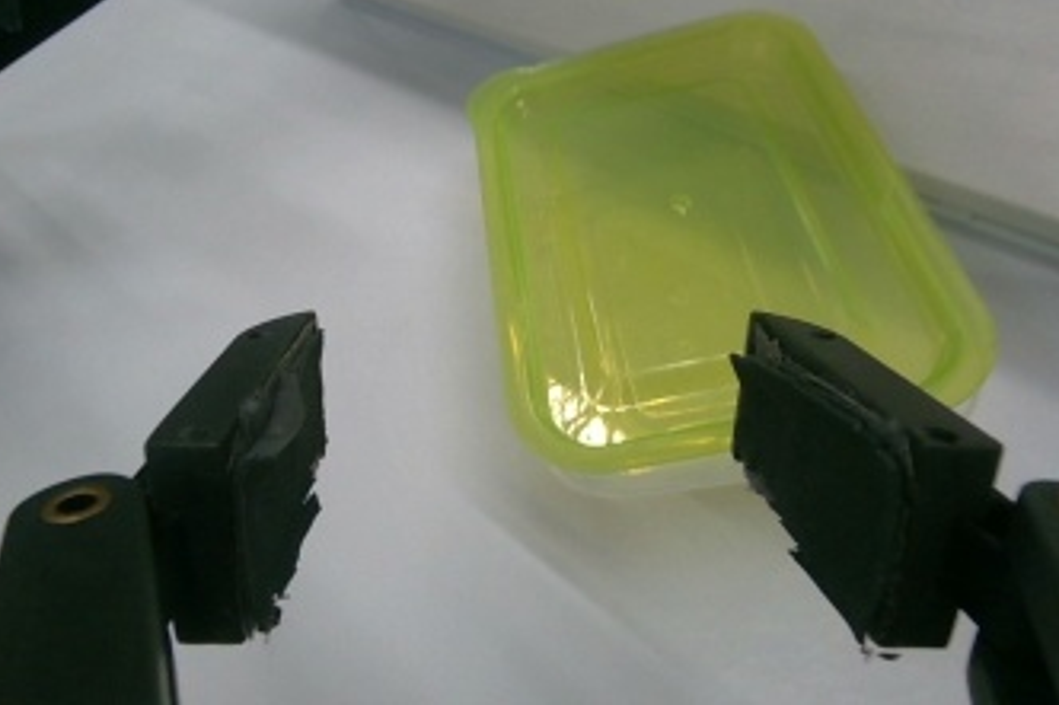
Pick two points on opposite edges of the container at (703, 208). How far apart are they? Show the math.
Actual size ≈ 11.3 cm
Opposite edges: (495, 309), (915, 204)
Size in the image = √((915 - 495)² + (309 - 204)²) = 433 px
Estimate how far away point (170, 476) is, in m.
0.07
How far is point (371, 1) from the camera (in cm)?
38.7
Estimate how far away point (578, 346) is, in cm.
23.7
